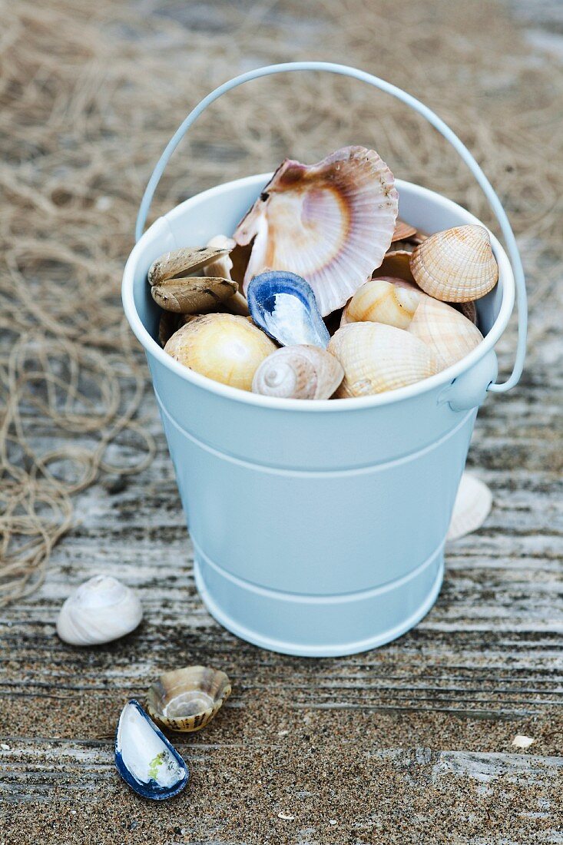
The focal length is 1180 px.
Of the spot at pixel (392, 694) and the light blue metal bucket, the more distant from the viewpoint is the spot at pixel (392, 694).
In this image, the spot at pixel (43, 541) is behind the scallop shell at (325, 223) by roughly 2.7 inches.
From where the picture was taken, the glossy blue shell at (152, 783) is about 16.1 inches away.
A string stretched from the blue mussel shell at (147, 757) to the scallop shell at (325, 223) would measure 8.0 inches.
Straight-line distance, the spot at pixel (393, 344) to the light blue metal bucket at (317, 468): 1.9 inches.
